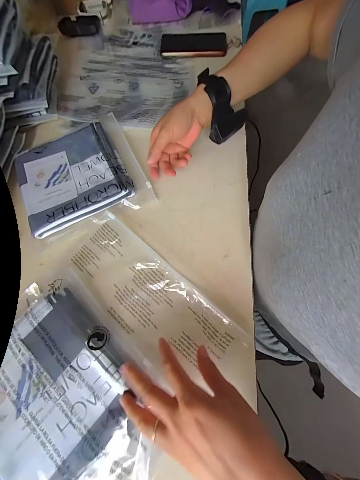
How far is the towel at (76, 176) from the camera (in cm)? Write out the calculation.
Edge pixels: (24, 206), (135, 158)
Real size ≈ 22.6 cm
Size in the image = √((135 − 24)² + (206 − 158)²) = 121 px
Focal length ≈ 190 px
Depth = focal length × real size / size in the image = 190 × 22.6 / 121 = 35.5 cm
